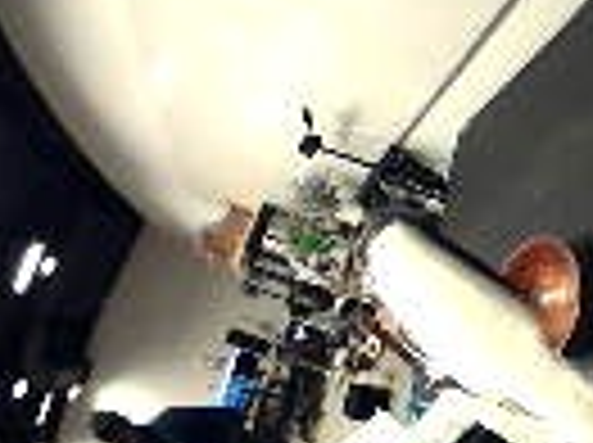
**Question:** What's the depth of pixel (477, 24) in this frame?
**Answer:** 0.710 meters

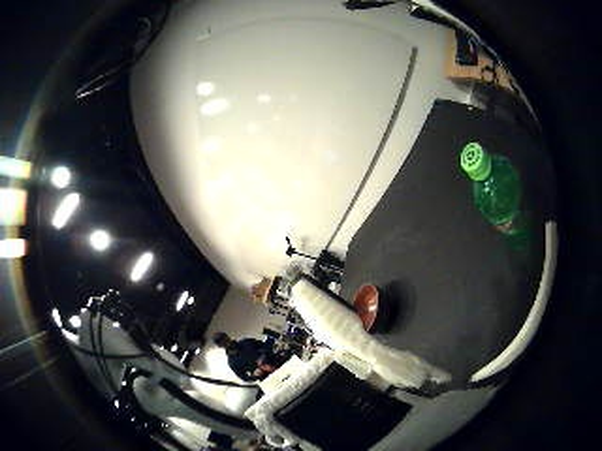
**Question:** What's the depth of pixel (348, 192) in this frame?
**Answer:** 0.906 meters

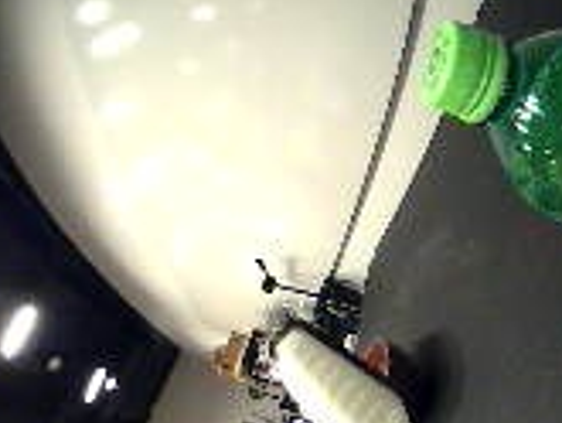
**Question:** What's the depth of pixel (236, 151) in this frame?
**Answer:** 1.041 meters

